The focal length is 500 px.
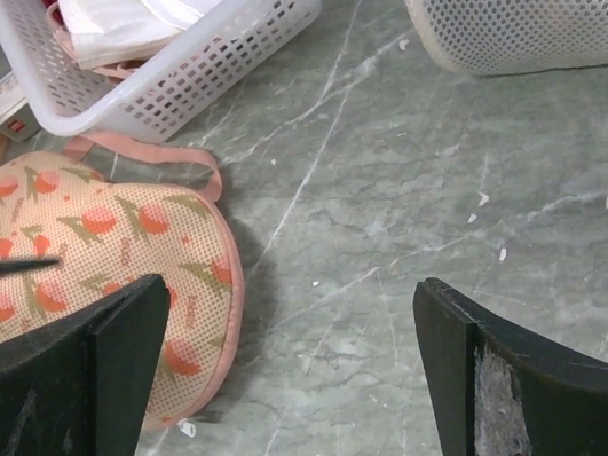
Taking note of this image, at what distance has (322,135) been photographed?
0.397m

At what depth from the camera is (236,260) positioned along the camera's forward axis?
347 millimetres

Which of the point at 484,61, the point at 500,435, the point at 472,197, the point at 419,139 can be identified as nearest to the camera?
the point at 500,435

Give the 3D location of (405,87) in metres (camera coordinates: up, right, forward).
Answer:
(0.109, 0.079, 0.385)

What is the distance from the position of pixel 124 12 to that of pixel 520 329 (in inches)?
16.51

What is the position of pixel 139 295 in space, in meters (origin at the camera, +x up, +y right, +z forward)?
(-0.017, -0.042, 0.126)

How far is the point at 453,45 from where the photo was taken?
30.5 cm

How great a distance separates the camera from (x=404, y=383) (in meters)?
0.320

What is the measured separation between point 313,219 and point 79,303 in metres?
0.186

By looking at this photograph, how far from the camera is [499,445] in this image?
0.083 metres

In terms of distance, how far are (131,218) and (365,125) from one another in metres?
0.193

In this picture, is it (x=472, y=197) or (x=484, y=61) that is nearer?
(x=484, y=61)

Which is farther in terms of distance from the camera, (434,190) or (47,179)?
(47,179)

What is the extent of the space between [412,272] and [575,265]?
0.101 metres

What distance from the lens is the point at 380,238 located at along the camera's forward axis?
354 millimetres

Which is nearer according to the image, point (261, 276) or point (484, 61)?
point (484, 61)

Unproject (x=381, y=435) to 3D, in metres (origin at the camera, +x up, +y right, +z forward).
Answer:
(-0.132, 0.049, 0.314)

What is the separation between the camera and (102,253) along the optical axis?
374mm

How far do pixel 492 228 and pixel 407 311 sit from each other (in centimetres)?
8.0

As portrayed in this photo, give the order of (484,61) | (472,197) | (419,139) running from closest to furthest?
(484,61) → (472,197) → (419,139)

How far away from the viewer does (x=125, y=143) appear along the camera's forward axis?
1.480ft

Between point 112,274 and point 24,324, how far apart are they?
80 millimetres

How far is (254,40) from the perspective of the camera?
39.5 cm
